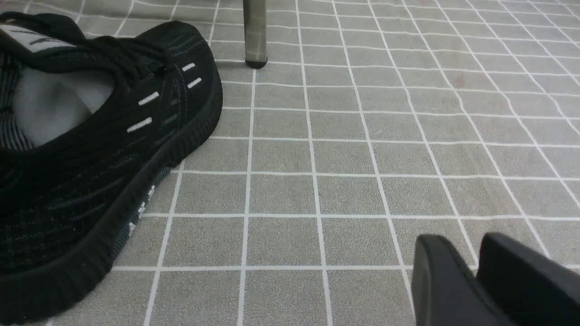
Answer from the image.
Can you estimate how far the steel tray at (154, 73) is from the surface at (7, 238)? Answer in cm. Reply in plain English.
I don't see any steel tray in this image.
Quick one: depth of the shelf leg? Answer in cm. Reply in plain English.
The camera is separated from the shelf leg by 40.9 cm.
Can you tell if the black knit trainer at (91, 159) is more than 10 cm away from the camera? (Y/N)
Y
